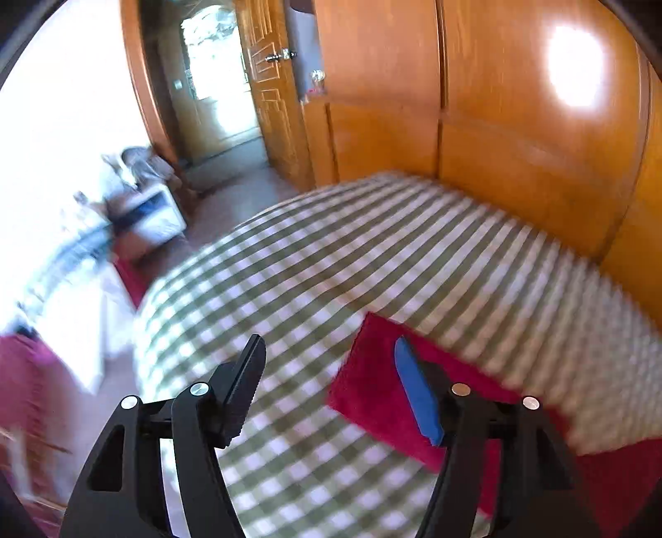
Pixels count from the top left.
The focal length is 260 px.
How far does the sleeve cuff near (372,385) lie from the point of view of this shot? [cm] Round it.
Roughly 23 centimeters.
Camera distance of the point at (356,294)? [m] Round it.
Roughly 0.31 meters.
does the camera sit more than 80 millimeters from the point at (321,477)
Yep.
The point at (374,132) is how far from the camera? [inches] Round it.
Roughly 26 inches.
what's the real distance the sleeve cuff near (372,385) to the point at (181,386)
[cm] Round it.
Roughly 22 centimeters.
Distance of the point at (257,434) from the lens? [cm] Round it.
Roughly 20 centimeters.
